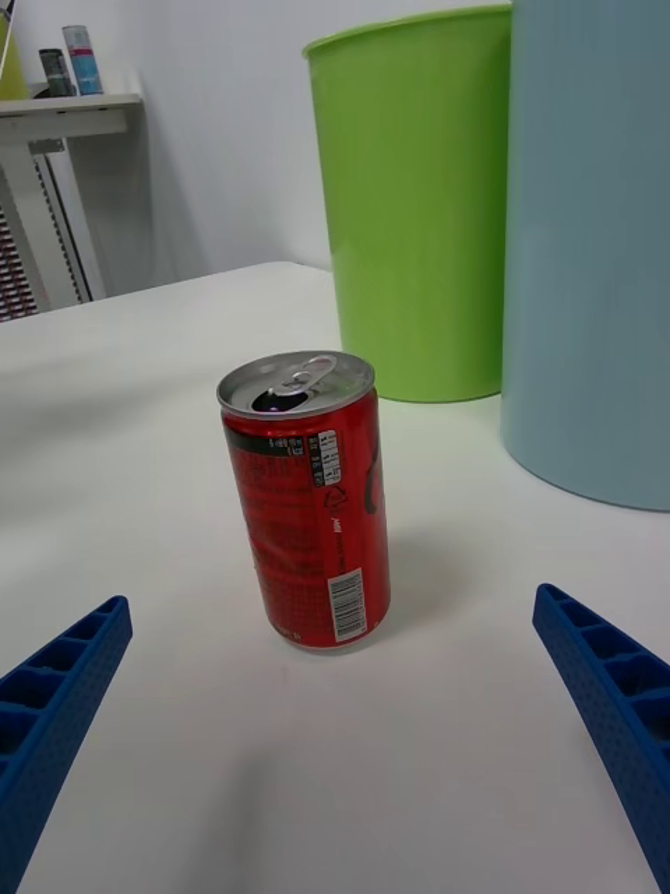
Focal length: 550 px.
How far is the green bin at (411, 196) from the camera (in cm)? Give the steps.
True size: about 22.0 cm
Edge pixels: (406, 18), (455, 401)
Size in pixels = sqrt((455 - 406)^2 + (401 - 18)^2) = 386 px
Depth = focal length * true size / size in pixels = 550 * 22.0 / 386 = 31.3 cm
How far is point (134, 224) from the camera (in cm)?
161.6
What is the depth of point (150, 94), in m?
1.188
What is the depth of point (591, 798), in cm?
15.5
